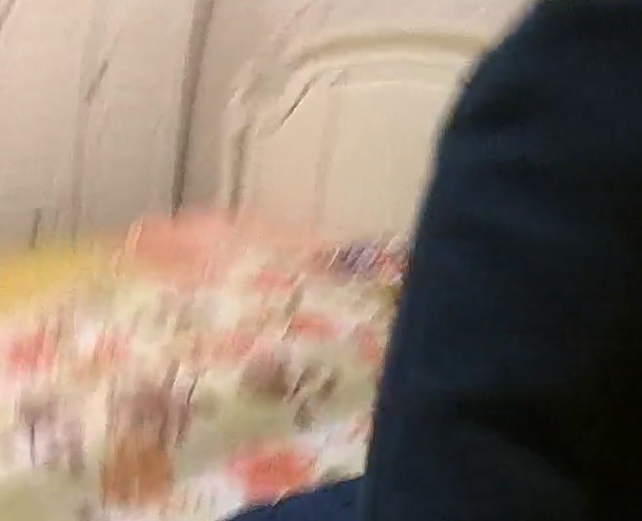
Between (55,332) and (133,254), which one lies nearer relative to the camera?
(55,332)

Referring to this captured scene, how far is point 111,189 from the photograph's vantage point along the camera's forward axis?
227.8 centimetres

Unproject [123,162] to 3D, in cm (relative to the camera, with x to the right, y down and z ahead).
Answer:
(-77.7, -40.4, 228.4)

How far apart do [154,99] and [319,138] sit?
0.895 m

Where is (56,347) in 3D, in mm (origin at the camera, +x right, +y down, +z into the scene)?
(-258, 67, 546)

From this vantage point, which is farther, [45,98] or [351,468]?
[45,98]

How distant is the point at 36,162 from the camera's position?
2048 millimetres

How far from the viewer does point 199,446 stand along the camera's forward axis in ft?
1.488

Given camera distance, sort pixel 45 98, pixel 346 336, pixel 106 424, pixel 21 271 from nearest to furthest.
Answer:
pixel 106 424, pixel 346 336, pixel 21 271, pixel 45 98

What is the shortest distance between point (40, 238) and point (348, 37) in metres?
1.286

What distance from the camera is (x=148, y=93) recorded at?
2283 mm

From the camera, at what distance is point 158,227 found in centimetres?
175.6

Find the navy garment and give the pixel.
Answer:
(616, 343)

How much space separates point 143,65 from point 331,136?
974 millimetres

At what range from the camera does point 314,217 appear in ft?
5.959

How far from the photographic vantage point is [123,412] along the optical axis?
1.494 ft

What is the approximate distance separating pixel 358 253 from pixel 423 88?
517 millimetres

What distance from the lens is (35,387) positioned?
48.1cm
